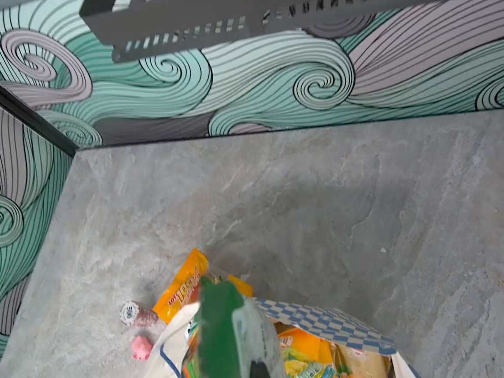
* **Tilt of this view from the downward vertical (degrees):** 32°
